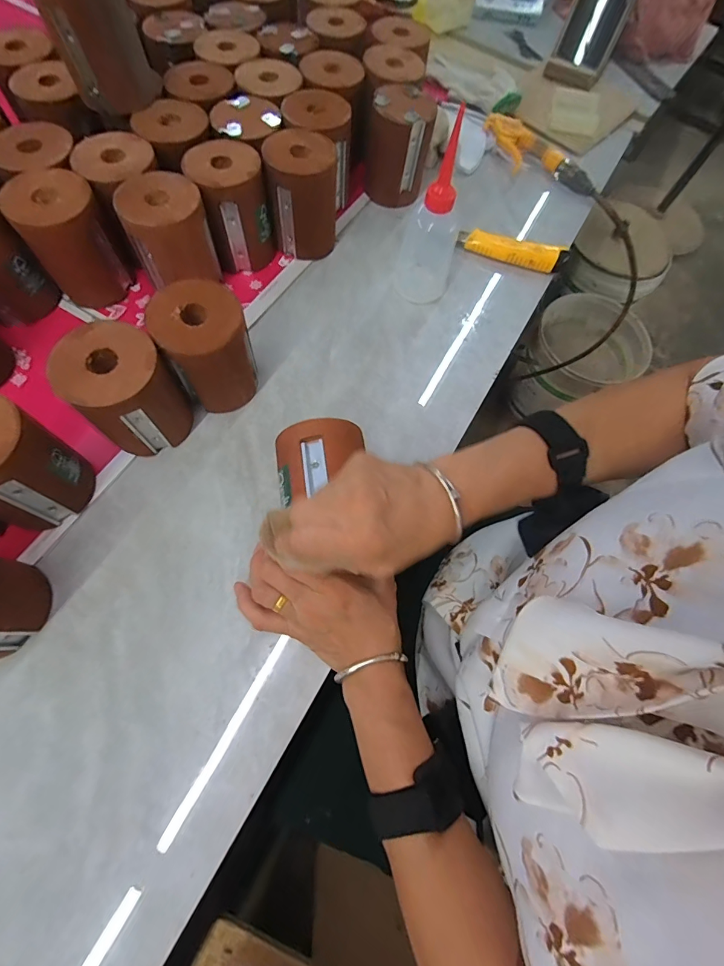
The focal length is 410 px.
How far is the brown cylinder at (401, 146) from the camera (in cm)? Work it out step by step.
Opposite edges: (406, 85), (383, 207)
Actual size ~ 15.9 cm
Size in pixels = sqrt((406 - 383)**2 + (207 - 85)**2) = 124 px
Distance from the camera = focal length * actual size / size in pixels = 410 * 15.9 / 124 = 52.6 cm
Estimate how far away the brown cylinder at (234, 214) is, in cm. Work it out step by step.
Opposite edges: (209, 139), (263, 269)
Actual size ~ 15.7 cm
Size in pixels = sqrt((263 - 209)**2 + (269 - 139)**2) = 141 px
Distance from the camera = focal length * actual size / size in pixels = 410 * 15.7 / 141 = 45.7 cm
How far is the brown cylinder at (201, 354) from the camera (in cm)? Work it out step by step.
Opposite edges: (165, 287), (249, 402)
Actual size ~ 13.4 cm
Size in pixels = sqrt((249 - 165)**2 + (402 - 287)**2) = 142 px
Distance from the camera = focal length * actual size / size in pixels = 410 * 13.4 / 142 = 38.7 cm
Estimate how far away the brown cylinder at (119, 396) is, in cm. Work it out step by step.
Opposite edges: (66, 335), (187, 437)
Actual size ~ 14.0 cm
Size in pixels = sqrt((187 - 66)**2 + (437 - 335)**2) = 158 px
Distance from the camera = focal length * actual size / size in pixels = 410 * 14.0 / 158 = 36.3 cm
